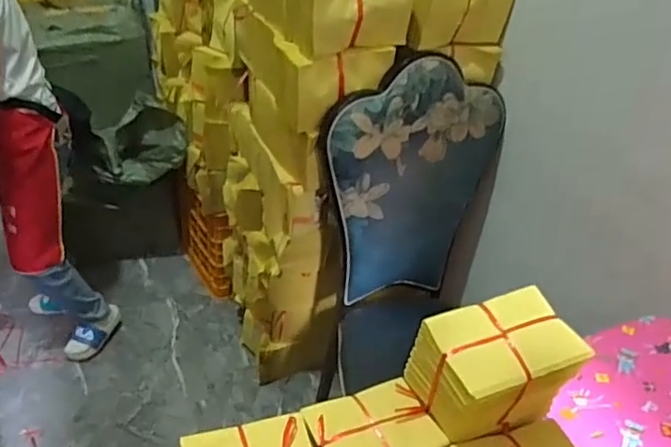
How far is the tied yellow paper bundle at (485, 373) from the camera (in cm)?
71.8
